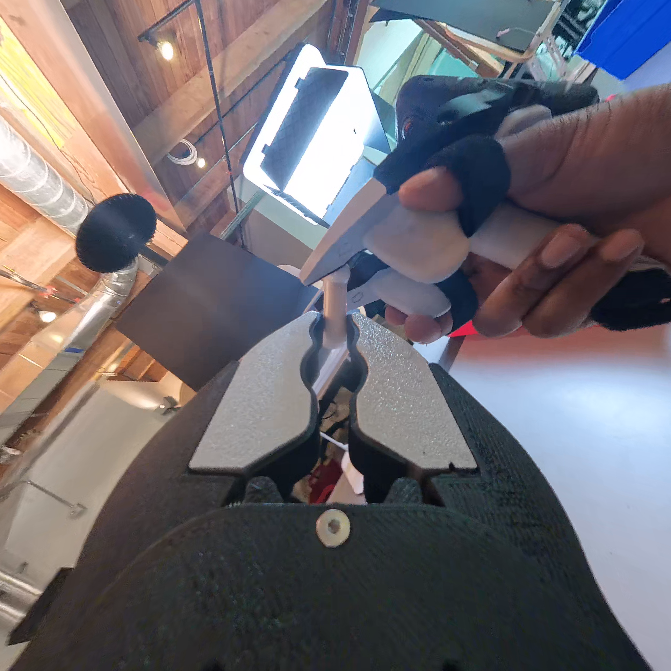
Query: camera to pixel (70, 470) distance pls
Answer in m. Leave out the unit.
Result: 3.75
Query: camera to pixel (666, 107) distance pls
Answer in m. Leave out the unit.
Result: 0.10
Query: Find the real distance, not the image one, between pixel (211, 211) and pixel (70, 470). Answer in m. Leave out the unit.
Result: 4.32
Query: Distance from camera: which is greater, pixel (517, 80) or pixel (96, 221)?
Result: pixel (96, 221)
